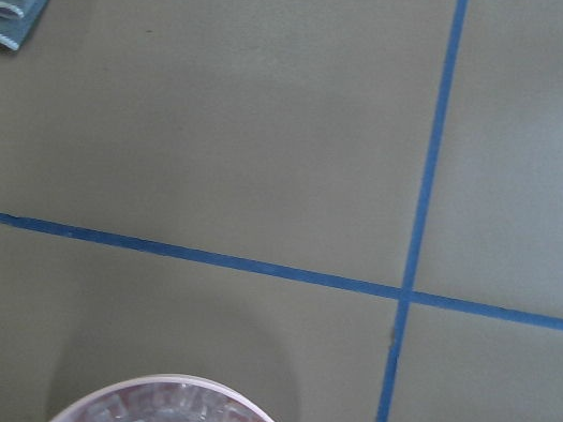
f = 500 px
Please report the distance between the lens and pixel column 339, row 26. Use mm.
Pixel column 339, row 26 has a depth from the camera of 442 mm.

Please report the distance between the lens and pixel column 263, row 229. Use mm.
Pixel column 263, row 229 has a depth from the camera of 423 mm.

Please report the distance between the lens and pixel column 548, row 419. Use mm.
Pixel column 548, row 419 has a depth from the camera of 443 mm.

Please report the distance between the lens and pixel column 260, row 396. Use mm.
Pixel column 260, row 396 has a depth from the camera of 413 mm.

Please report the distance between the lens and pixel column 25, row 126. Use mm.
Pixel column 25, row 126 has a depth from the camera of 405 mm.

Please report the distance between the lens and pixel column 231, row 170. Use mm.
Pixel column 231, row 170 has a depth from the camera of 423 mm.

